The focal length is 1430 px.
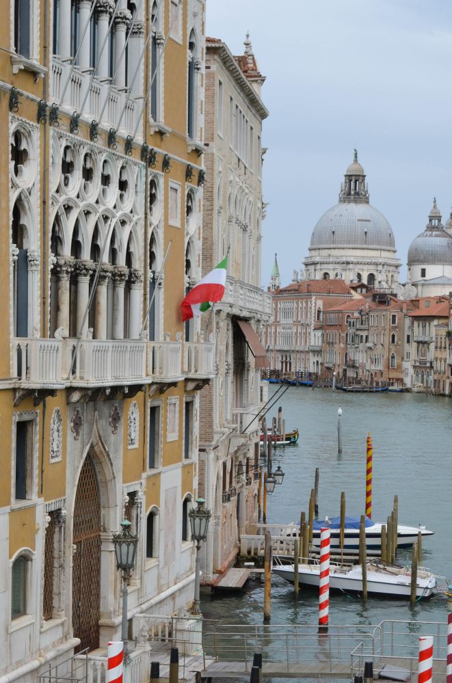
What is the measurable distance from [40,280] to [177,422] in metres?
4.62

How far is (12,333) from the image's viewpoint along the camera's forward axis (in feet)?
40.8

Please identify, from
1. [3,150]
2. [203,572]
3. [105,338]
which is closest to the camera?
[3,150]

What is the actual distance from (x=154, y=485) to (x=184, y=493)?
4.49 ft

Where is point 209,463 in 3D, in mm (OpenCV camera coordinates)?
(-249, 1852, 21586)

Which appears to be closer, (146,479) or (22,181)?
(22,181)

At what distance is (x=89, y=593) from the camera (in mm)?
14697

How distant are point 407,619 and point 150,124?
9312 mm

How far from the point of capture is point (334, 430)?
2477 inches

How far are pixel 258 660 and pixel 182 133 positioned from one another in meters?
6.74

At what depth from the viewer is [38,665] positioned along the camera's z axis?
12862 millimetres

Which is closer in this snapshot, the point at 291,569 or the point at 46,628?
the point at 46,628

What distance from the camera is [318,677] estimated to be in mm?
14894

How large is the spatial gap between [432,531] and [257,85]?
10.0 metres

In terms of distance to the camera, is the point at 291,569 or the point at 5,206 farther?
the point at 291,569

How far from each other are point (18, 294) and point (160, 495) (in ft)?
15.0

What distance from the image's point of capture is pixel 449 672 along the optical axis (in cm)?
1439

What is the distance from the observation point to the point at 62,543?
1370cm

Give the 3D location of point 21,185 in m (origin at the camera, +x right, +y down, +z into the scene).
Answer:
(-1.78, -1.36, 12.56)

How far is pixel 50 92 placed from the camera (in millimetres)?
13137

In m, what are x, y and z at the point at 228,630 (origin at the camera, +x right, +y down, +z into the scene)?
(0.04, 4.05, 19.90)

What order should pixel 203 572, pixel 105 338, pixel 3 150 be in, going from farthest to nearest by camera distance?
pixel 203 572, pixel 105 338, pixel 3 150

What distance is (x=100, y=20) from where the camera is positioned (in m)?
14.6
